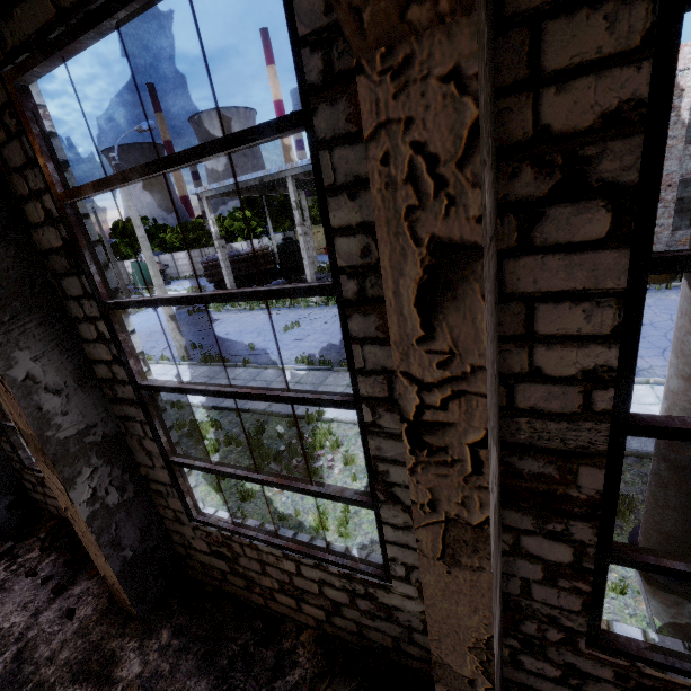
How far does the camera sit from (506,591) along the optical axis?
299 centimetres

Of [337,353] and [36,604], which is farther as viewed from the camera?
[337,353]

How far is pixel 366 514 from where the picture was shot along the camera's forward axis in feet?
22.2

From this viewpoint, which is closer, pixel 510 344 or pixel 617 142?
pixel 617 142

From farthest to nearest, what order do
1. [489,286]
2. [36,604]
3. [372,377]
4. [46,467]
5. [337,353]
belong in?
[337,353] > [36,604] > [46,467] > [372,377] > [489,286]

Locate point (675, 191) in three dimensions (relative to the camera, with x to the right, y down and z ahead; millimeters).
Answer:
(14272, -6663, 15916)

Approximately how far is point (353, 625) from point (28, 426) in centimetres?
423

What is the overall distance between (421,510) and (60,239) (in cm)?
418

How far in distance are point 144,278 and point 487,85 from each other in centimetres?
5746

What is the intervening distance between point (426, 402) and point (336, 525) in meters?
5.71

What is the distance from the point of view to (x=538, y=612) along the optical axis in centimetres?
294

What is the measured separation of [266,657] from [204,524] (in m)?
1.76

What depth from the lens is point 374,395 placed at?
9.08 feet

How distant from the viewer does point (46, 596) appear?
18.2ft

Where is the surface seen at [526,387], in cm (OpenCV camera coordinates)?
(113, 26, 227)

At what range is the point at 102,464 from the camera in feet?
14.4

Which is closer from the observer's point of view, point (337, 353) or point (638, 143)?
point (638, 143)

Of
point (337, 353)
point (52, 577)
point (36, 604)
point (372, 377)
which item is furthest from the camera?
point (337, 353)

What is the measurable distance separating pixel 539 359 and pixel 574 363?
0.18 meters

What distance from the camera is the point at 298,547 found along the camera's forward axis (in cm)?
411

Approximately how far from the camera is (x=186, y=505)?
187 inches

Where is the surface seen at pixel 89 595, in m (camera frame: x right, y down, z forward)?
(-3.94, 3.86, 5.44)

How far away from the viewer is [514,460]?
8.19 ft
